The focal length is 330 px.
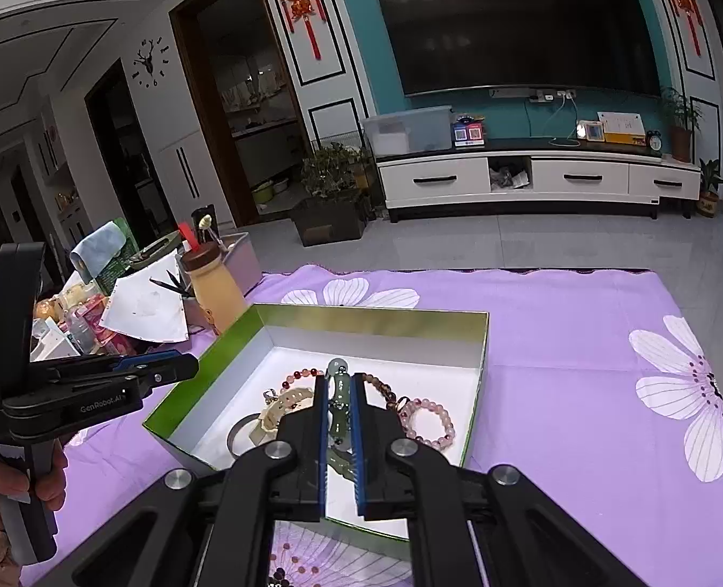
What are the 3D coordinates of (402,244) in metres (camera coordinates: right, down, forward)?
(0.207, -0.245, 1.643)

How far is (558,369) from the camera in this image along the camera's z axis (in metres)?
0.287

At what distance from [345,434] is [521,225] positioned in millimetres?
1701

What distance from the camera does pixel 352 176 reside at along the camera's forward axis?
1.930 metres

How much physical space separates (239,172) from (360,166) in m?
1.299

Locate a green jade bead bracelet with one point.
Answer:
(337, 396)

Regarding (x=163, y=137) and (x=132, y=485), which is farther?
(x=163, y=137)

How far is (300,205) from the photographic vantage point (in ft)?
6.205

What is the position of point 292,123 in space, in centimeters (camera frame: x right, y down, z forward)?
(-80.6, -205.0, 353.2)

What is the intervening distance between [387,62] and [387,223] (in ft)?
3.318

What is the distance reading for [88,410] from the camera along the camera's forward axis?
0.116 meters

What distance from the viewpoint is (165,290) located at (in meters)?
0.498

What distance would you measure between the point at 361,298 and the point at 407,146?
1397 millimetres

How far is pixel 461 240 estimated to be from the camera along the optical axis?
5.052 feet

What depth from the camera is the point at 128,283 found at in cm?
50.6

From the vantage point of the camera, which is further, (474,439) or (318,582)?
(474,439)

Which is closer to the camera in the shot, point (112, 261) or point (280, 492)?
point (280, 492)

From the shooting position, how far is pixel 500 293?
41.8 centimetres
